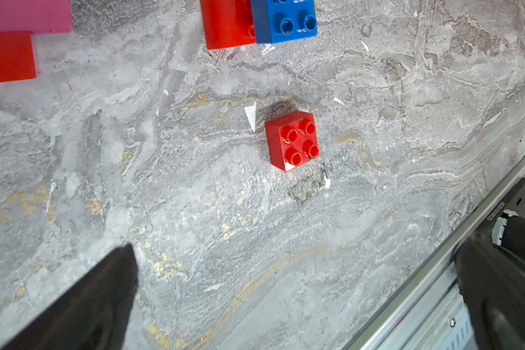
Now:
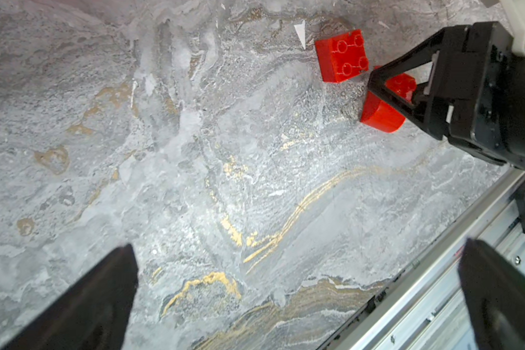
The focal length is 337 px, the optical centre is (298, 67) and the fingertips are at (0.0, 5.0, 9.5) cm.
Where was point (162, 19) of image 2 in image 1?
[93, 110]
